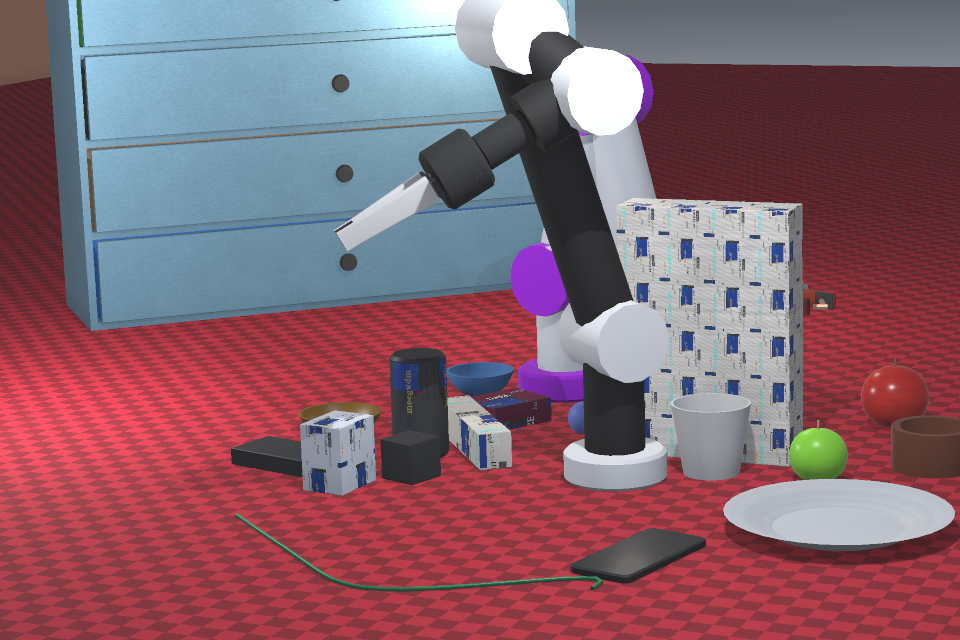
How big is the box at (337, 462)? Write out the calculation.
Physical size ≈ 9.7 cm
Opposite edges: (336, 411), (339, 494)
Size in pixels = √((339 - 336)² + (494 - 411)²) = 83 px
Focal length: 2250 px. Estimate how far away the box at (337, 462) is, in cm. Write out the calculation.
Distance = focal length · physical size / size in pixels = 2250 · 9.7 / 83 = 263.0 cm
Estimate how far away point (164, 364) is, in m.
3.16
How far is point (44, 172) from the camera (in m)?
5.17
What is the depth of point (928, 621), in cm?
203.0
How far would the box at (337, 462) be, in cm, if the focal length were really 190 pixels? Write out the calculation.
Distance = focal length · physical size / size in pixels = 190 · 9.7 / 83 = 22.2 cm
